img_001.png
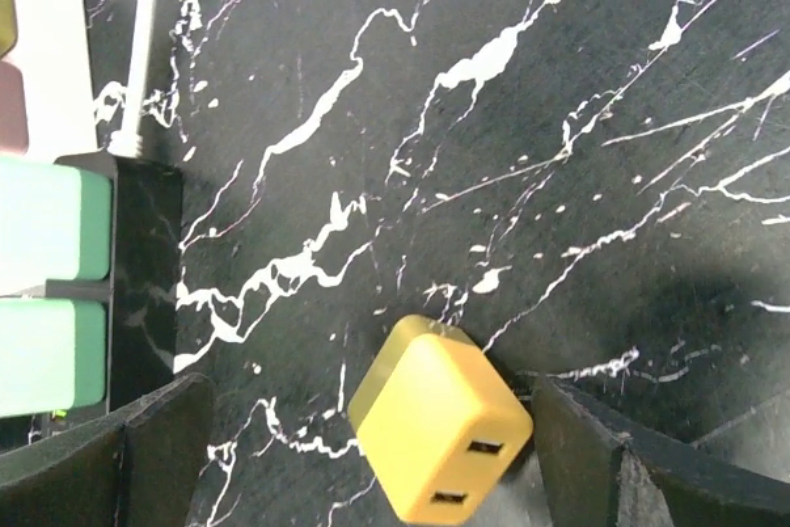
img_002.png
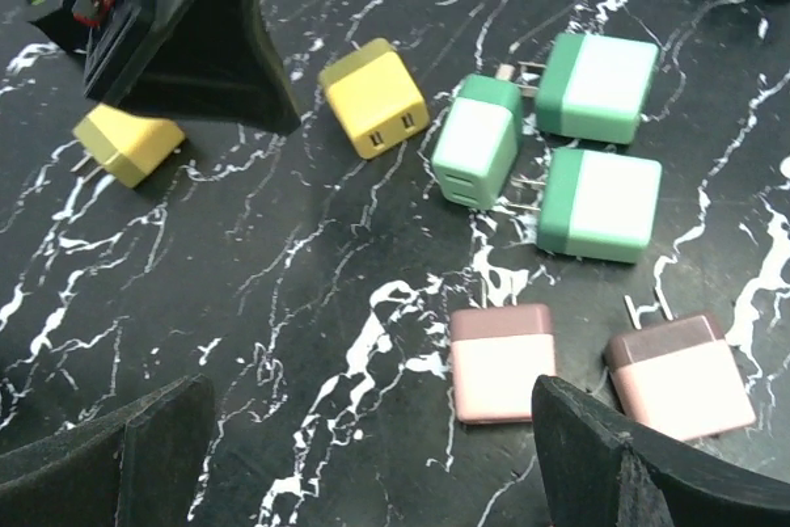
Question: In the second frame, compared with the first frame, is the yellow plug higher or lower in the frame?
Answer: Higher

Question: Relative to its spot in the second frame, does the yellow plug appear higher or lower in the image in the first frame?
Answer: Lower

